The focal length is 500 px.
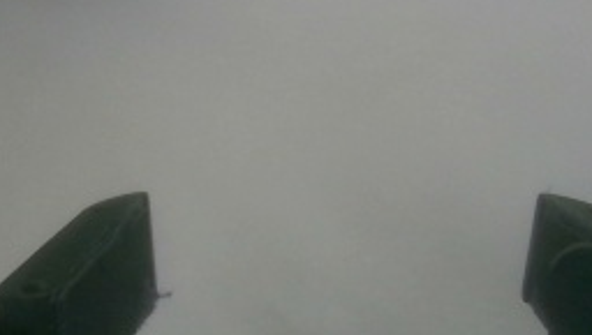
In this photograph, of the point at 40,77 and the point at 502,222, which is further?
the point at 40,77

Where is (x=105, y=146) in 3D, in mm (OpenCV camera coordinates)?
(-80, -9, 211)

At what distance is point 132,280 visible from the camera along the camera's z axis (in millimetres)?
88

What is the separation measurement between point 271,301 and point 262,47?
0.141 meters

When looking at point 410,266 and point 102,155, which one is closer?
point 410,266

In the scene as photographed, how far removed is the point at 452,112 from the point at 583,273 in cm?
14.8

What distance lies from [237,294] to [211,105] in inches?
3.79

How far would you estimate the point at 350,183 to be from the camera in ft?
0.632

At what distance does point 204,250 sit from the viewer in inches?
6.86

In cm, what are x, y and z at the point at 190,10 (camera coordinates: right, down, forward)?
(-5.8, -8.7, 28.2)

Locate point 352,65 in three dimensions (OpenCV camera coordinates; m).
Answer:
(0.027, -0.048, 0.242)

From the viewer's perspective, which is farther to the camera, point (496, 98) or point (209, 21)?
point (209, 21)

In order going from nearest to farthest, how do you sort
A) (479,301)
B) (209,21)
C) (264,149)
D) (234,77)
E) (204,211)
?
(479,301)
(204,211)
(264,149)
(234,77)
(209,21)

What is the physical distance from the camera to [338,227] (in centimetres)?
17.9

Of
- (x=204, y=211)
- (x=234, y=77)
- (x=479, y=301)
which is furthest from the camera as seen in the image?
(x=234, y=77)

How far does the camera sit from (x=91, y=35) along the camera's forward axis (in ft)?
0.880

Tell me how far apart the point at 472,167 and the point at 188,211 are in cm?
11.0

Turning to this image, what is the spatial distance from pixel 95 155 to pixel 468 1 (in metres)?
0.208

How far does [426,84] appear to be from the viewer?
0.756 ft

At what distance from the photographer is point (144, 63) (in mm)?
250

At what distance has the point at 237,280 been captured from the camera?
166 mm

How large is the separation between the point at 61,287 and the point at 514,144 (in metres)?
0.183

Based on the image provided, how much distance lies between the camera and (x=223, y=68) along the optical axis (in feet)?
0.802
